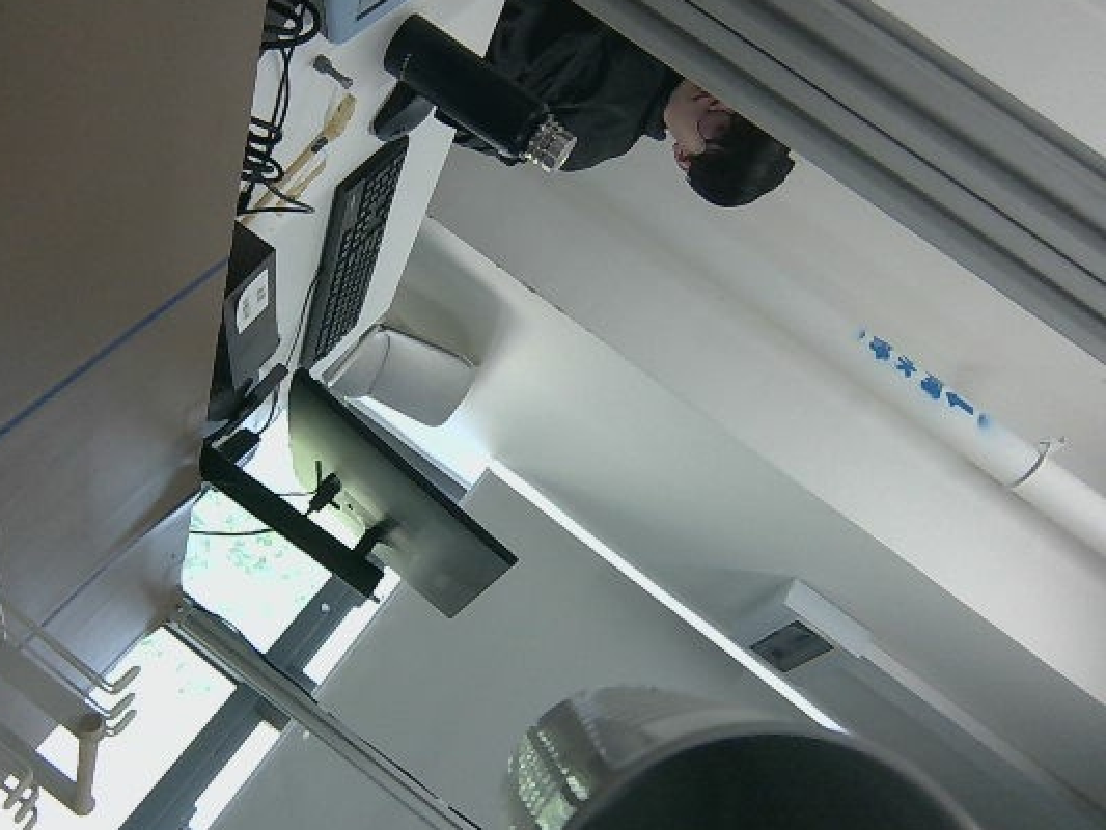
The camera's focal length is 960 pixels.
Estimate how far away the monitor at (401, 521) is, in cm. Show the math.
Real size: about 31.4 cm
Endpoints: (289, 421), (481, 593)
Size in pixels = sqrt((481 - 289)^2 + (593 - 421)^2) = 258 px
Distance = focal length * real size / size in pixels = 960 * 31.4 / 258 = 116.8 cm
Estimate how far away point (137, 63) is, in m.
0.520
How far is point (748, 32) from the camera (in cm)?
41.2
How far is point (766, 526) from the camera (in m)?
2.471
